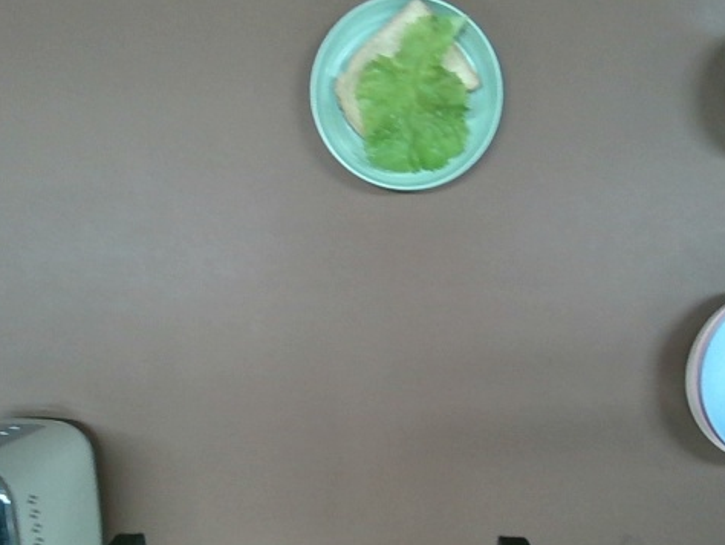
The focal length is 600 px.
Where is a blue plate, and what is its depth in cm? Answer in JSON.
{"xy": [355, 28], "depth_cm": 61.6}
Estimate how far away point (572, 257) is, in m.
0.655
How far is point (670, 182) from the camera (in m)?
0.650
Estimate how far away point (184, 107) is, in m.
0.633
